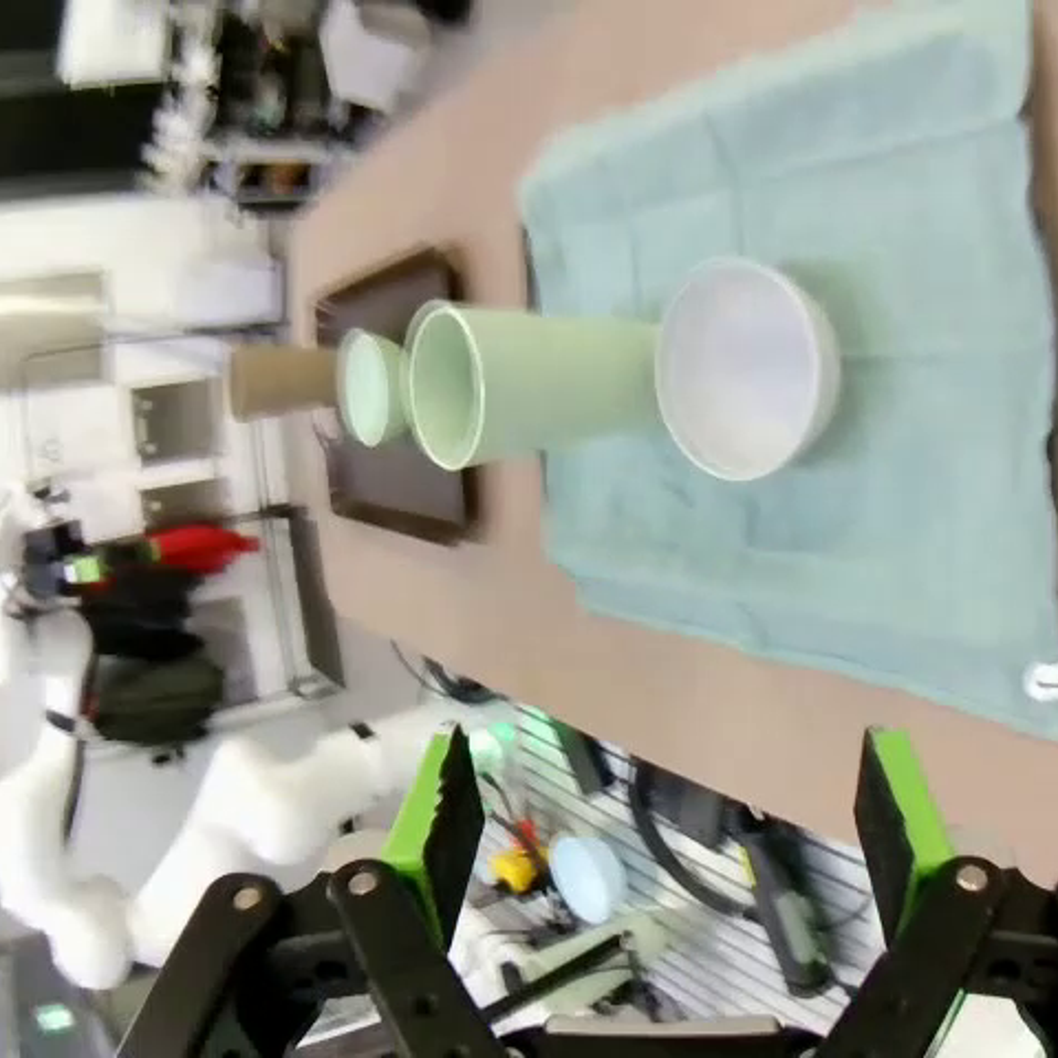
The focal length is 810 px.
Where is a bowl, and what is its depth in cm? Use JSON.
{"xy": [746, 353], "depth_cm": 44.1}
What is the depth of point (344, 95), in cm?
226.8
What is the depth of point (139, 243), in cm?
328.4
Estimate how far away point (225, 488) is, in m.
3.828
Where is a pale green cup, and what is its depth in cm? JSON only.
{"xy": [505, 384], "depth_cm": 39.3}
